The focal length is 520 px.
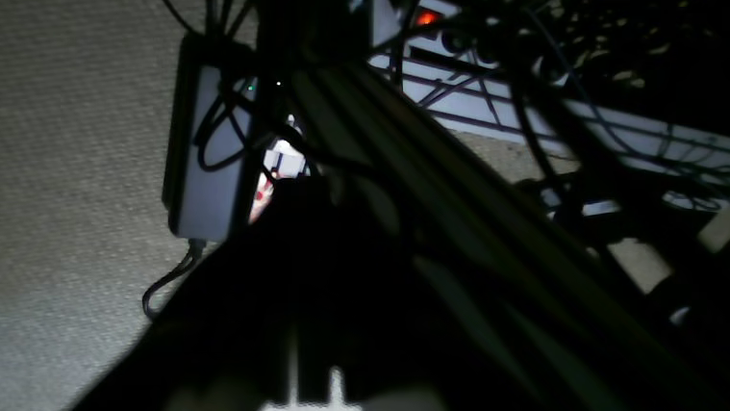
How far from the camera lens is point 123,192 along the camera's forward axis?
59.4 cm

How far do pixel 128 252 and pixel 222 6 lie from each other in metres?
0.308

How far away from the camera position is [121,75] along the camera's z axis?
547 millimetres

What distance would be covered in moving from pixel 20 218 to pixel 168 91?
231mm

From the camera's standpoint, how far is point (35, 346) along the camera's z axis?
641 mm

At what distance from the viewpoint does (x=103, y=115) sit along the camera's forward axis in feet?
1.824

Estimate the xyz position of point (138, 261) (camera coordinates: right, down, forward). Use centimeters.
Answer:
(-28.7, 7.0, 63.3)

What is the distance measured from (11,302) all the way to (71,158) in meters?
0.215

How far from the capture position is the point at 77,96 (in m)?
0.542

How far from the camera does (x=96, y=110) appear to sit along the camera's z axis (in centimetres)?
55.2

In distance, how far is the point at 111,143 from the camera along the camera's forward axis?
56.9cm

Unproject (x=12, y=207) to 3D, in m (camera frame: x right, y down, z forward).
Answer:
(-0.404, 0.001, 0.566)

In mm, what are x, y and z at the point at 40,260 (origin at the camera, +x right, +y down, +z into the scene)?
(-395, 66, 599)

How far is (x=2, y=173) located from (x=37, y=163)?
0.132ft

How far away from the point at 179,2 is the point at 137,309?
379 millimetres

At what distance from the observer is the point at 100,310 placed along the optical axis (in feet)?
2.118

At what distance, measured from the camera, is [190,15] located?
0.548m
